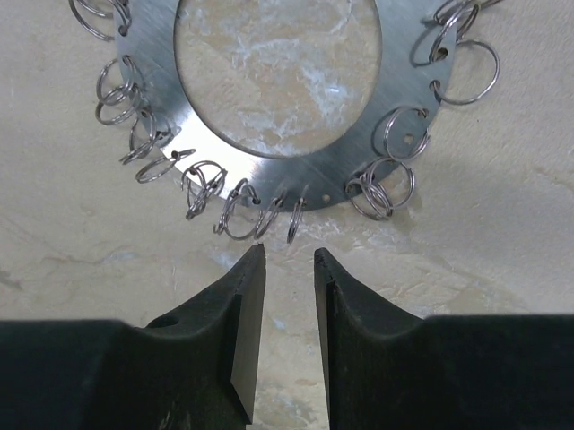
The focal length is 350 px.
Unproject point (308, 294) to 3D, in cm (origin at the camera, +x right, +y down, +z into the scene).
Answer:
(0.8, 4.1, 19.5)

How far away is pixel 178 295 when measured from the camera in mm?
210

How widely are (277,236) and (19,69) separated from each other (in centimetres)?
14.9

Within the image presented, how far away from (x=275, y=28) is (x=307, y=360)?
7.13 inches

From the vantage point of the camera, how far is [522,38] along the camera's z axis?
5.10 inches

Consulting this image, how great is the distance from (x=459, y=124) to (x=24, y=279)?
0.270 m

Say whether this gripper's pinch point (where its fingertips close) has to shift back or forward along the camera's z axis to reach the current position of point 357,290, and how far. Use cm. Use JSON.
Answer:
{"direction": "back", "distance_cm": 5.3}

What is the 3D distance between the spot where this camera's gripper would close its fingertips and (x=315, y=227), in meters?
0.032

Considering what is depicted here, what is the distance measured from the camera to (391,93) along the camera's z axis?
0.144 metres

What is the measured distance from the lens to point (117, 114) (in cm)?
16.9

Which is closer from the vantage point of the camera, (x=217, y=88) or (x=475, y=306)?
(x=217, y=88)

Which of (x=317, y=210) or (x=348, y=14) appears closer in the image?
(x=348, y=14)

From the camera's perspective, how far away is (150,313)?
0.221 metres

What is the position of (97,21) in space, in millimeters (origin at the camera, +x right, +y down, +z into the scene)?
(-86, -87, 152)

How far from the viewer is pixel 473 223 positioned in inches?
6.39

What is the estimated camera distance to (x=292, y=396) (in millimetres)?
232

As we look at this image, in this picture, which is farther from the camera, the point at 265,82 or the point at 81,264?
the point at 81,264

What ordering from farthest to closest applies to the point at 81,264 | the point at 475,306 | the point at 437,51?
1. the point at 81,264
2. the point at 475,306
3. the point at 437,51

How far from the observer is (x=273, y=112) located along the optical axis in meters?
0.156

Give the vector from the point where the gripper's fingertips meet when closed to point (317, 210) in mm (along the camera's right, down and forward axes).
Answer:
(13, -20, 23)

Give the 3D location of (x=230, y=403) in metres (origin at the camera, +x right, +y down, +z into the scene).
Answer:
(-0.013, 0.039, 0.074)

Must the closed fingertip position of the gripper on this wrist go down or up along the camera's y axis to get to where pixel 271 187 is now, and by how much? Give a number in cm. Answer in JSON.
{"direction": "up", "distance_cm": 3.1}

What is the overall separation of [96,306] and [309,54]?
20.2 centimetres

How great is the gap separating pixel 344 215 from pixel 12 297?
0.233 m

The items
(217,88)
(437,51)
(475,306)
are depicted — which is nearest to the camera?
(437,51)

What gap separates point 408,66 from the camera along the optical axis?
139mm

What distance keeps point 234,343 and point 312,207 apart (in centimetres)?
10.6
